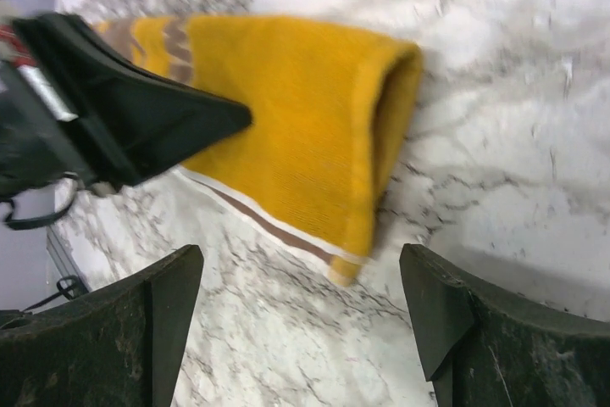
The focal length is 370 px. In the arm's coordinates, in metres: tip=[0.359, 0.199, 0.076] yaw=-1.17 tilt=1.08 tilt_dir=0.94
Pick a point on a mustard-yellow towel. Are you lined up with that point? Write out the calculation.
Mustard-yellow towel: pixel (324, 78)
Spot straight below the gripper: (364, 241)
Gap right in the picture ≈ -0.017 m
Gap up in the picture ≈ 0.081 m
Picture right, in the arm's axes = (cos(yaw), sin(yaw)) = (cos(-1.17), sin(-1.17)) = (0.390, -0.921)
Picture up, in the arm's axes = (-sin(yaw), cos(yaw)) = (0.921, 0.390)
Move = gap right × picture right + gap up × picture up = -0.017 × (0.390, -0.921) + 0.081 × (0.921, 0.390) = (0.068, 0.047) m
Goal = tip + move = (0.359, 0.199) + (0.068, 0.047) = (0.427, 0.246) m
Distance to move = √(0.068² + 0.047²) = 0.083 m
Lined up (within 0.02 m)? 0.083 ≥ 0.02, so no
